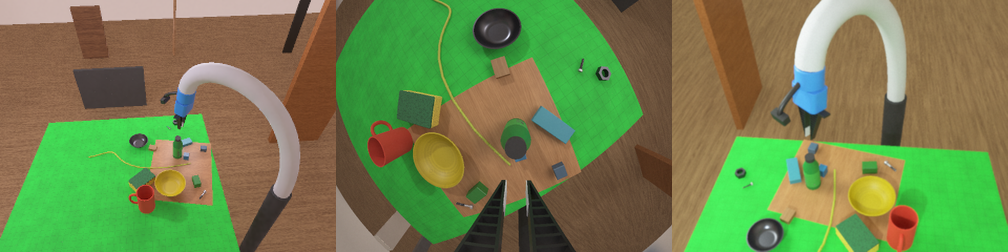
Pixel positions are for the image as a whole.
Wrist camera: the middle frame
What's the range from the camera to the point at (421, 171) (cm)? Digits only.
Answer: 33.5
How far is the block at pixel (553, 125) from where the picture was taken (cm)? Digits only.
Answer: 30.2
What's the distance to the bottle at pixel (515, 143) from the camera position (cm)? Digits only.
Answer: 19.8
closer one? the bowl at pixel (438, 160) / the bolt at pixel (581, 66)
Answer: bolt
